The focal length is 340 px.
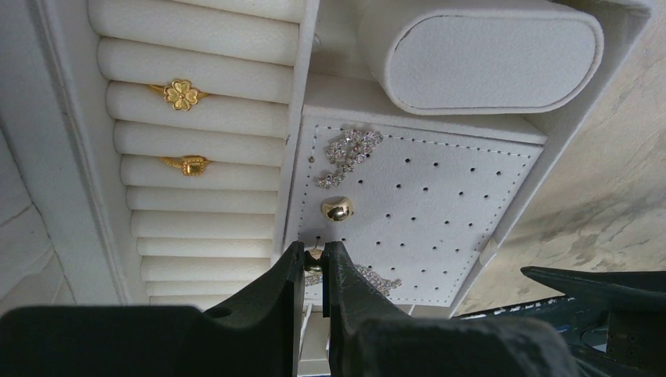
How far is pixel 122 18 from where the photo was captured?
96mm

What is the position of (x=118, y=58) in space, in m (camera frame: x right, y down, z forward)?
(-0.067, -0.041, 0.102)

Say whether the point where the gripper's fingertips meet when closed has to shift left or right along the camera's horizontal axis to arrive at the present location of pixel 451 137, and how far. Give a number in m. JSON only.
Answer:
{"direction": "right", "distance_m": 0.050}

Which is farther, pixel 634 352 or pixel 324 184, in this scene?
pixel 634 352

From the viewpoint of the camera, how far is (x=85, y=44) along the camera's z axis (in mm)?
96

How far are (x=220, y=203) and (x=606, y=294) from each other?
25.7cm

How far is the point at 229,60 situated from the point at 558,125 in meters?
0.121

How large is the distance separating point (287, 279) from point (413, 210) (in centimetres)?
7.1

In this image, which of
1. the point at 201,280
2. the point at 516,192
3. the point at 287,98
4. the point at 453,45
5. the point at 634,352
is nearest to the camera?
the point at 453,45

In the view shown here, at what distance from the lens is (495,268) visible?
31.8 cm

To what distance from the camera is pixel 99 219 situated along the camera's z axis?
0.123m

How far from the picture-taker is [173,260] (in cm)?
15.8

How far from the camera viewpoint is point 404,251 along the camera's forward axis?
0.531ft

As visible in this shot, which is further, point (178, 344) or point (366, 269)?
point (366, 269)

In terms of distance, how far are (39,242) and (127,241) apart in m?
0.028

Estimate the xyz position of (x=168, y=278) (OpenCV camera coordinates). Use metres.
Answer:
(-0.082, 0.042, 0.161)

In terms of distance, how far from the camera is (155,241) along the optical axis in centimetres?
14.9

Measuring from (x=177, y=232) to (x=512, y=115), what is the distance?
0.487 ft

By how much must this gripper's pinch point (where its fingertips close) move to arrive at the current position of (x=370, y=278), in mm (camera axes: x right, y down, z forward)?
(24, 18, 21)

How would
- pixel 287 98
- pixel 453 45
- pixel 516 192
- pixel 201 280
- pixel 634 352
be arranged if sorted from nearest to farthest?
pixel 453 45, pixel 287 98, pixel 516 192, pixel 201 280, pixel 634 352

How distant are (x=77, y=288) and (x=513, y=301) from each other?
1.244ft

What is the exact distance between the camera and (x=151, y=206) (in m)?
0.136

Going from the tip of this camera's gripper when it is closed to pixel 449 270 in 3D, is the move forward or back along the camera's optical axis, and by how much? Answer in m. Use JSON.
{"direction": "forward", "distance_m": 0.024}

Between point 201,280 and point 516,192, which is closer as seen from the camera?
point 516,192

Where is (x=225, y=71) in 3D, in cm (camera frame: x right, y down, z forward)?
(-3.7, -3.9, 10.9)

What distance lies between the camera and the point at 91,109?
104 millimetres

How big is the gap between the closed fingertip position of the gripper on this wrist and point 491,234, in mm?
81
